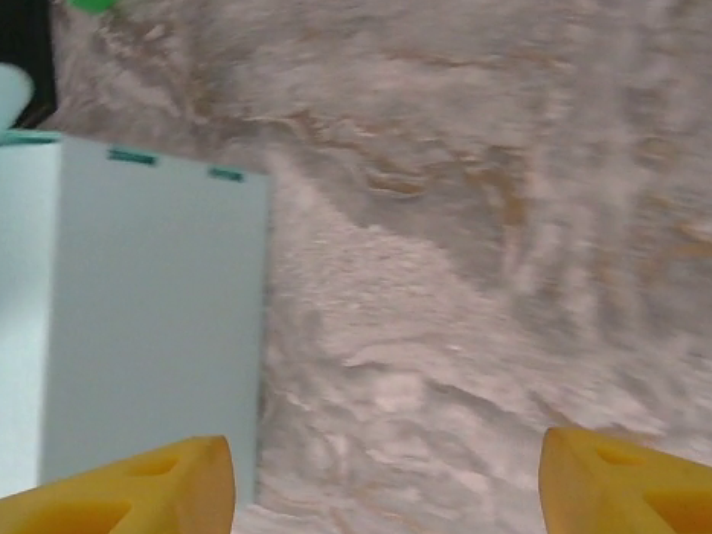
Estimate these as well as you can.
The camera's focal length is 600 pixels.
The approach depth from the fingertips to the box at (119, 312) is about 4 inches.
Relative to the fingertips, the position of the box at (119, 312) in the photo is higher.
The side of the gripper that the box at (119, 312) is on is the left.
